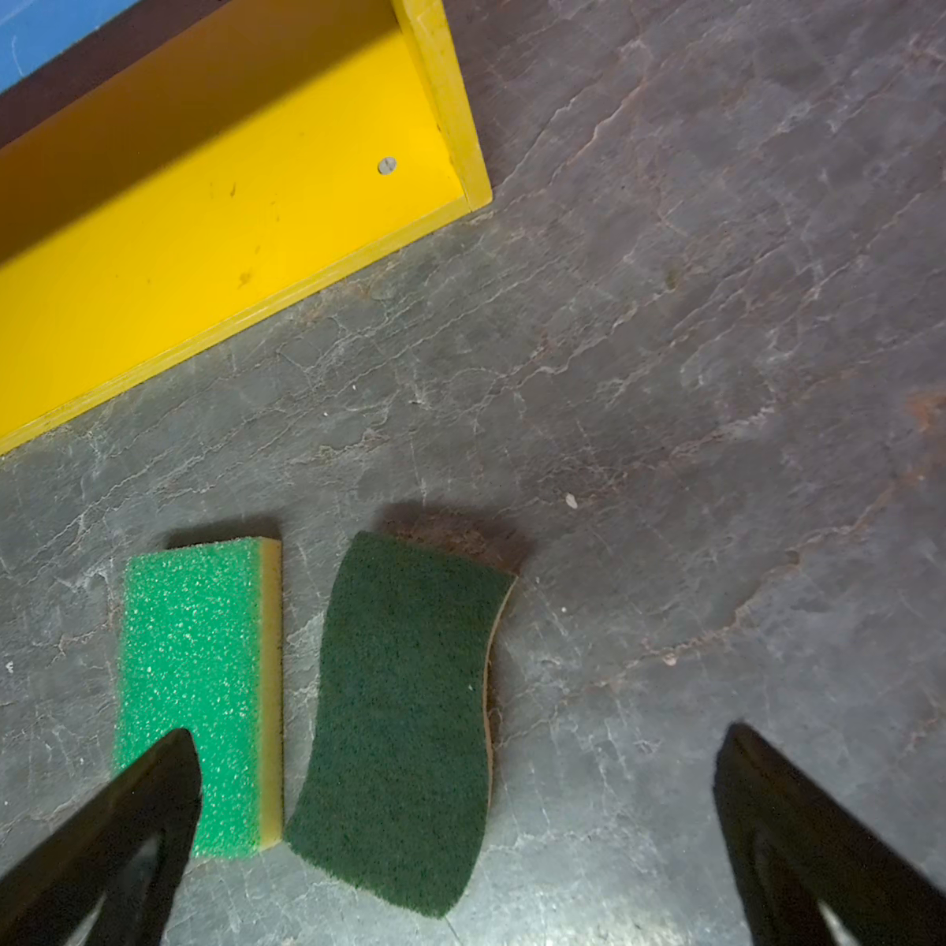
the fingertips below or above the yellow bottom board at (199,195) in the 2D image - below
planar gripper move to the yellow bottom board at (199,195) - left: 5.3in; up: 3.1in
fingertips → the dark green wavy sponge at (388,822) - 4.4in
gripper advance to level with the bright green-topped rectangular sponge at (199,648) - 4.2in
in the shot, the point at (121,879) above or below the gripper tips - below
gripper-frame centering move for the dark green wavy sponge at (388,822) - left: 0.7in; down: 3.9in
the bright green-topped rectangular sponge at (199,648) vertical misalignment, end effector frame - down: 3.1in
